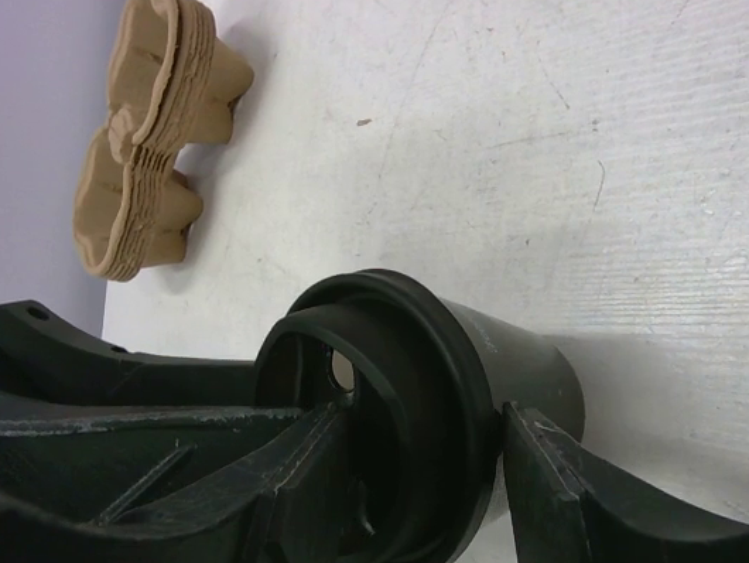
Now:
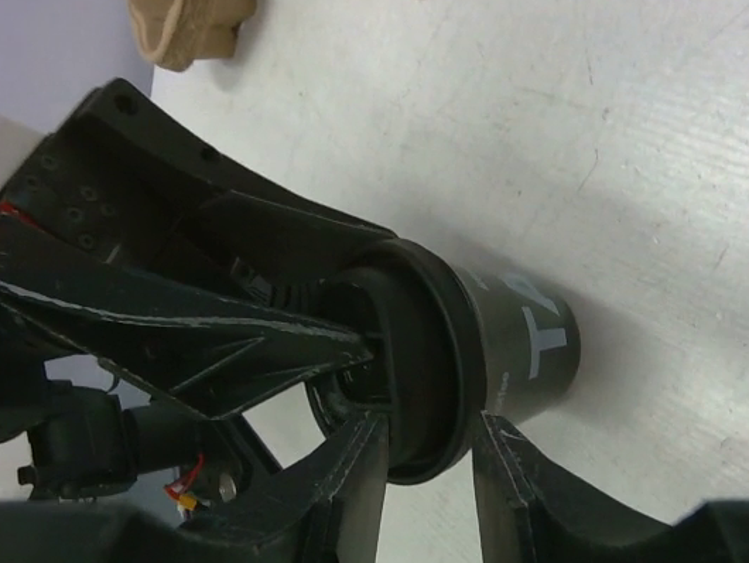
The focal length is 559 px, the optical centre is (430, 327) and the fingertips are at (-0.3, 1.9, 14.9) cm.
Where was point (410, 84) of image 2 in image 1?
[375, 197]
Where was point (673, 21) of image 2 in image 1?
[632, 22]
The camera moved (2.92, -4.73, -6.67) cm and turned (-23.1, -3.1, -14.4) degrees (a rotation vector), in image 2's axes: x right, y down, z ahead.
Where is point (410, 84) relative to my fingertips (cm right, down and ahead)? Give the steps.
Same point in image 1: (375, 197)
Lens distortion: small
Without the rotation = (375, 197) rotated by (23.1, 3.1, 14.4) degrees = (471, -87)
Parallax in y = -87 - 84 = -171 px
Pixels from centre = -87 - 327 = -414 px
Depth = (focal length * move down - pixels from centre * move ahead) / parallax = (559 * (-4.73) - (-414) * (-6.67)) / (-171) = (-2644.07 - 2761.38) / (-171) = -5405.45 / (-171) = 31.6 cm
Right of the camera ~ -1.1 cm
Down from the camera ~ -13.9 cm
From the fingertips = (right, down, depth) - fingertips = (-1.1, -13.9, 31.6) - (-0.3, 1.9, 14.9) = (-0.8, -15.8, 16.7) cm
Is that point where the fingertips would close? no
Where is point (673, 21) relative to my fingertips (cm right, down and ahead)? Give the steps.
Same point in image 1: (632, 22)
Lens distortion: small
Without the rotation = (632, 22) rotated by (23.1, 3.1, 14.4) degrees = (889, -290)
Parallax in y = -290 - 21 = -311 px
Pixels from centre = -290 - 327 = -617 px
Depth = (focal length * move down - pixels from centre * move ahead) / parallax = (559 * (-4.73) - (-617) * (-6.67)) / (-311) = (-2644.07 - 4115.39) / (-311) = -6759.46 / (-311) = 21.7 cm
Right of the camera ~ 9.6 cm
Down from the camera ~ -12.0 cm
From the fingertips = (right, down, depth) - fingertips = (9.6, -12.0, 21.7) - (-0.3, 1.9, 14.9) = (9.9, -13.9, 6.8) cm
Is that point where the fingertips would close? no
